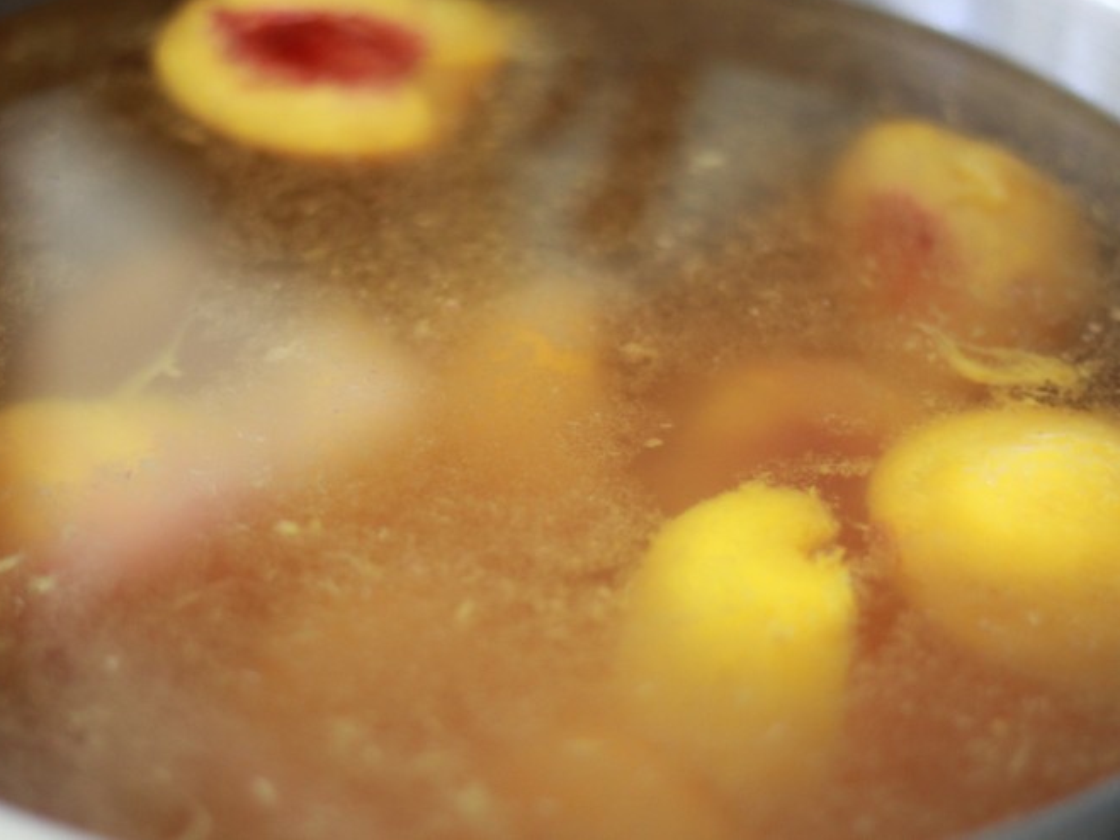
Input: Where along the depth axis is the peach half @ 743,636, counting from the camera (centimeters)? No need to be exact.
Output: 51 cm.
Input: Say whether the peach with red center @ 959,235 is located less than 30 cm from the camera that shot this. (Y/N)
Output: N.
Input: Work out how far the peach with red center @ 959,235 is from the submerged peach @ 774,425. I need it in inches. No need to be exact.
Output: 3 in.
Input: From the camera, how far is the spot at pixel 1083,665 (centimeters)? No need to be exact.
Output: 51 cm.
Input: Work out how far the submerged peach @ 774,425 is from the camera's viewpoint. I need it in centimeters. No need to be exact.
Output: 55 cm.
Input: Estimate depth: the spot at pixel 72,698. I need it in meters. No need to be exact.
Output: 0.50 m.
